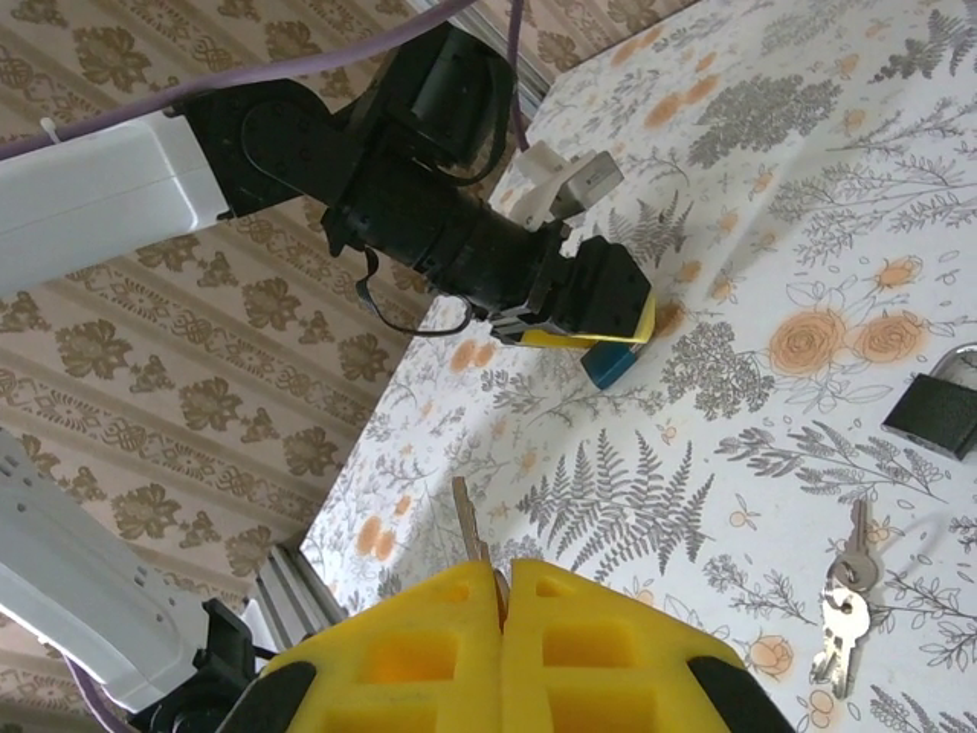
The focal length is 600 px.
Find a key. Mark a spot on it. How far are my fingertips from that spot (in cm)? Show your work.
Where the fingertips would meet: pixel (500, 593), depth ≈ 9.3 cm
Key: pixel (857, 571), depth ≈ 25.1 cm
Ahead = object depth - fingertip depth = 25.1 - 9.3 = 15.8 cm
Right of the fingertips ≈ 15.4 cm
Down from the fingertips ≈ 5.2 cm
Straight-line distance = √(ahead² + right² + down²) = √(15.8² + 15.4² + 5.2²) = 22.7 cm
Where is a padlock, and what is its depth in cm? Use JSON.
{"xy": [935, 416], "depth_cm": 24.7}
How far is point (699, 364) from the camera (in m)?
0.375
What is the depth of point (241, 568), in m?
0.744
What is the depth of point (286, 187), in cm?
29.6
